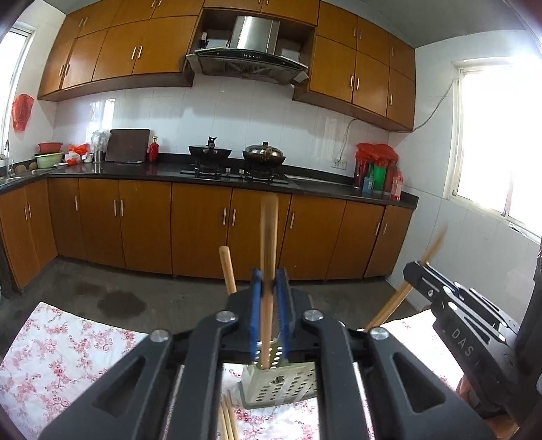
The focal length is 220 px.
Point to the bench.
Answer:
(62,347)

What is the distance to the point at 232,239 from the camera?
138.9cm

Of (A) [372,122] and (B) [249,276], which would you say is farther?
(A) [372,122]

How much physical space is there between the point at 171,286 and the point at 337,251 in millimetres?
1256

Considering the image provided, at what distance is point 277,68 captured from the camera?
1254 millimetres

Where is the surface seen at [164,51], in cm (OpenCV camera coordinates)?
(-75.0, -120.9, 103.8)

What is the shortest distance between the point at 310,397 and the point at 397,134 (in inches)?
91.66

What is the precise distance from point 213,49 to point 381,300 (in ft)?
7.50

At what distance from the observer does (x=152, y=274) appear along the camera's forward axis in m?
1.42

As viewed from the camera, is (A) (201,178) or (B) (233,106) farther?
(B) (233,106)

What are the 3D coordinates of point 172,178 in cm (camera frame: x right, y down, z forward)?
(-59.4, -25.1, 118.4)

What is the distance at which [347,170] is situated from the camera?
2.00 meters

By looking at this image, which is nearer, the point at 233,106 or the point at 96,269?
the point at 96,269

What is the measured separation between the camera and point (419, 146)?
1548 mm

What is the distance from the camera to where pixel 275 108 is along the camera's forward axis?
5.564 feet

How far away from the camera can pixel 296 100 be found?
167.9 cm

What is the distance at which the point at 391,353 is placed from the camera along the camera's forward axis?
5.2 cm

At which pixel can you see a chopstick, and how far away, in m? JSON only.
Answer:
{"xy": [268, 284], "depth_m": 0.108}

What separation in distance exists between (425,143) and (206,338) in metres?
2.12
